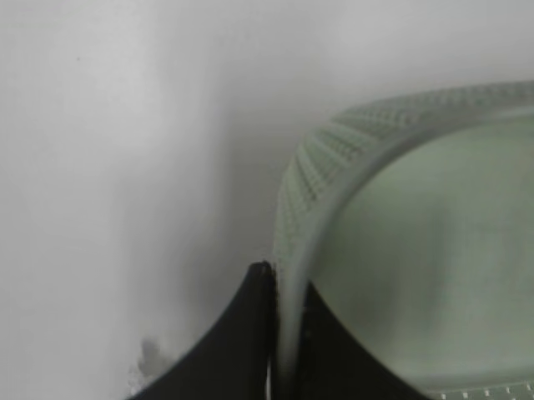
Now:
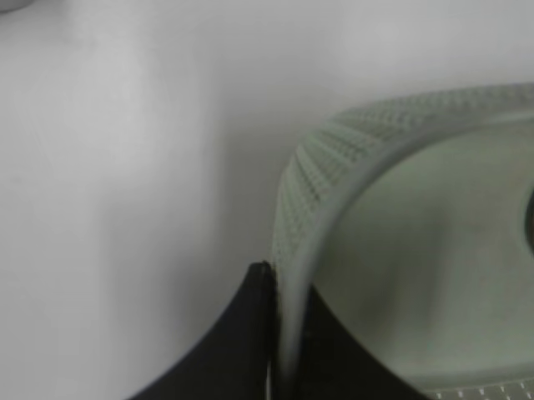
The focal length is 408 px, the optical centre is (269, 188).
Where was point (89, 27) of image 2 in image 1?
out of view
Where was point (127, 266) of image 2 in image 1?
[187, 152]
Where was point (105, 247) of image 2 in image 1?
[168, 132]
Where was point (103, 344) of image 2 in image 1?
[166, 227]
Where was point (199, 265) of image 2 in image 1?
[253, 152]
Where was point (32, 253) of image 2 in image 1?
[101, 137]
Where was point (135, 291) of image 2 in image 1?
[195, 176]
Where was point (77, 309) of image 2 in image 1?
[142, 193]
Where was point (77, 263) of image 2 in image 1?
[142, 148]
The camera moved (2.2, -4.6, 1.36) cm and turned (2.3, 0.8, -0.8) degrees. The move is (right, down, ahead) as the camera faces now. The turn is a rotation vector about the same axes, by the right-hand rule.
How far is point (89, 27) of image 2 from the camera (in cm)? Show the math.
In image 1: out of view, so can't triangulate
Depth: about 16.3 cm
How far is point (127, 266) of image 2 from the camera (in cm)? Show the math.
In image 1: (187, 152)
Lens distortion: small
With the camera's turn undone = (187, 152) rotated by (-2.3, -0.8, 0.8) degrees = (182, 167)
Shift in y = 167 - 266 = -99 px
Pixels from centre = 167 - 188 = -21 px
Depth = (focal length * move down - pixels from centre * move ahead) / shift = (408 * (-4.6) - (-21) * 1.36) / (-99) = (-1876.8 - (-28.56)) / (-99) = -1848.24 / (-99) = 18.7 cm
